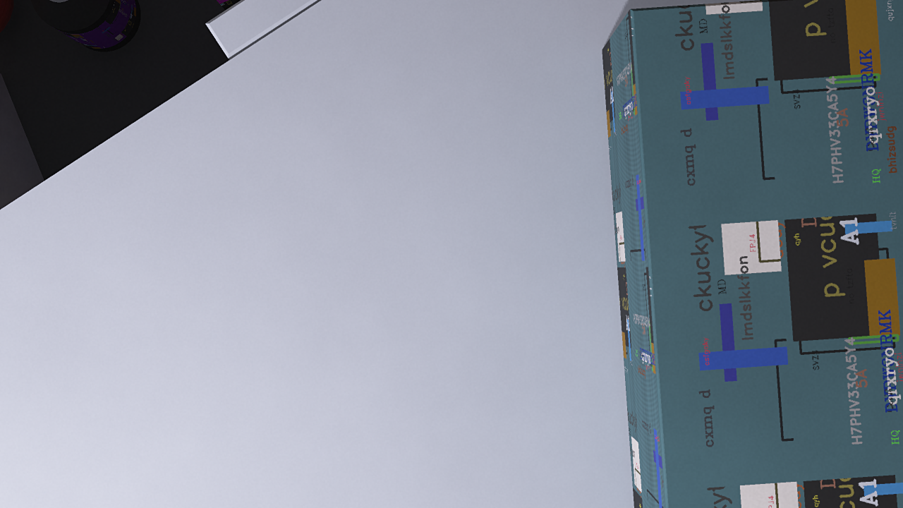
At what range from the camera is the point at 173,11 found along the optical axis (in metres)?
1.007

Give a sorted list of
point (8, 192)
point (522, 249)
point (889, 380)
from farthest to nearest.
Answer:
point (8, 192) > point (522, 249) > point (889, 380)

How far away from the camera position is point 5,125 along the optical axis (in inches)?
37.85

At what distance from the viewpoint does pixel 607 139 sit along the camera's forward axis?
15.73 inches

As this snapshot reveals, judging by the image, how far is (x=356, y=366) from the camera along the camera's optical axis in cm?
39.9

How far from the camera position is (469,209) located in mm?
399

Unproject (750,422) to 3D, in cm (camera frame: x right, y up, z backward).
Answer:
(8.3, -4.7, -33.4)

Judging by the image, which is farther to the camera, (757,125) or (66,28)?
(66,28)

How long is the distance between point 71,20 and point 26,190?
0.141m

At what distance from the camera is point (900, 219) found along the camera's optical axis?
1.098 feet

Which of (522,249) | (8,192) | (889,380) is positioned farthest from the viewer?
(8,192)

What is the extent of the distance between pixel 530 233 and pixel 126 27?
673 millimetres

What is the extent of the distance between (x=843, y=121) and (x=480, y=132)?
119 millimetres

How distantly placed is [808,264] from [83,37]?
74.2cm

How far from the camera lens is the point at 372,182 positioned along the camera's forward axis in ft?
1.310

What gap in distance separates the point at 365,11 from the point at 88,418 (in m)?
0.164

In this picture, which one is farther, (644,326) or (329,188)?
(329,188)

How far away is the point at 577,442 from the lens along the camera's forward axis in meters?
0.398

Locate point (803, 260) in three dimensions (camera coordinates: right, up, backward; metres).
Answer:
(0.098, -0.002, -0.335)

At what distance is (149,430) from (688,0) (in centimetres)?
22.9

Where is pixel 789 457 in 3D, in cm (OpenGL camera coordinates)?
(9.4, -5.7, -33.4)

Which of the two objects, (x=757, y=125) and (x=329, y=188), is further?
(x=329, y=188)

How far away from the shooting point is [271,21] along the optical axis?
1.312 feet
